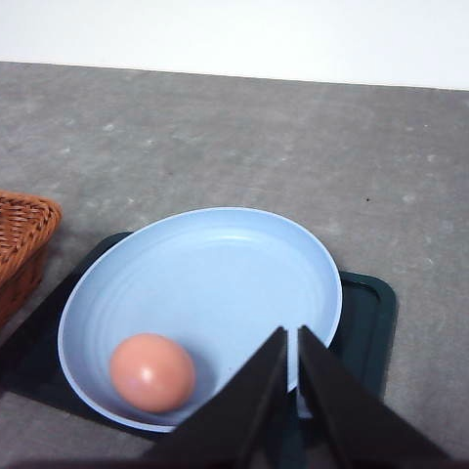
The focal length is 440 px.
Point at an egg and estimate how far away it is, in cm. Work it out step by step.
Position in the image: (150, 368)
Opposite edges: (114, 352), (190, 394)
Apparent span = sqrt((190 - 114)^2 + (394 - 352)^2) = 87 px
Actual span: about 5.3 cm
Distance = focal length * actual span / apparent span = 440 * 5.3 / 87 = 26.8 cm
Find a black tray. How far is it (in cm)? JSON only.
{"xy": [24, 365], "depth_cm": 31.3}
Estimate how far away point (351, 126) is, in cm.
56.8
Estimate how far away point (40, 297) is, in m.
0.370
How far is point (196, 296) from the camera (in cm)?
35.0
